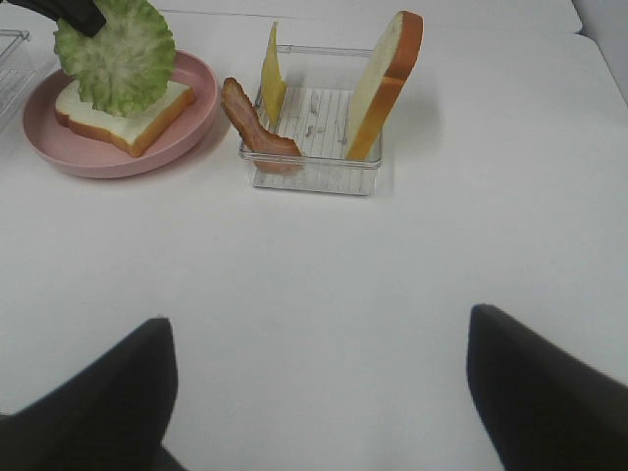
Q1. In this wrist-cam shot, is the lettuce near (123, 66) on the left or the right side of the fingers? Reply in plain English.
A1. To line up with the lettuce near (123, 66), the gripper must shift left.

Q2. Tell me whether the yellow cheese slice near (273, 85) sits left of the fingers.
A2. Yes

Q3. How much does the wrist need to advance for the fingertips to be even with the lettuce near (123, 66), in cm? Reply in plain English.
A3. In the pointing direction, the distance still to close between the jaws and the lettuce near (123, 66) is 39.5 cm.

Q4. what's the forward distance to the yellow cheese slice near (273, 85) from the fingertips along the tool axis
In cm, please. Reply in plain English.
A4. The approach-axis offset between the TCP and the yellow cheese slice near (273, 85) is 44.7 cm.

